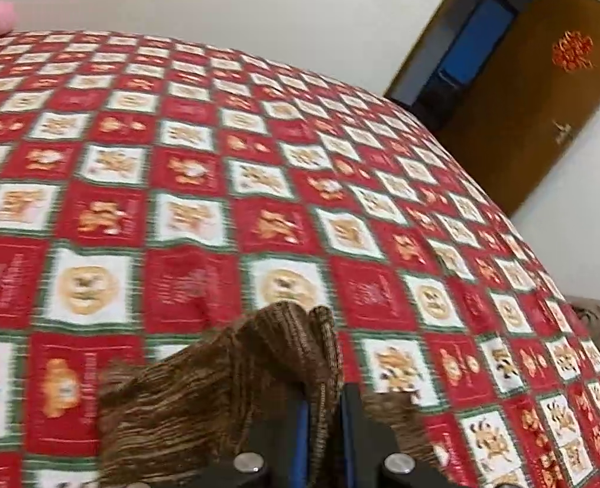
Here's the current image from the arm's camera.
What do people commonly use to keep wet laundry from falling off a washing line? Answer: Clothes pegs
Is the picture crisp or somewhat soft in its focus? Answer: Somewhat soft
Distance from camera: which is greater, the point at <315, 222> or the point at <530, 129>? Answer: The point at <530, 129>.
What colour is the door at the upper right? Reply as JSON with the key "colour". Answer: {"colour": "brown"}
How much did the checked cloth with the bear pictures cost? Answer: The photo can't show what the cloth cost, so I can't tell.
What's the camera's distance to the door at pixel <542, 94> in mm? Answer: 1940 millimeters.
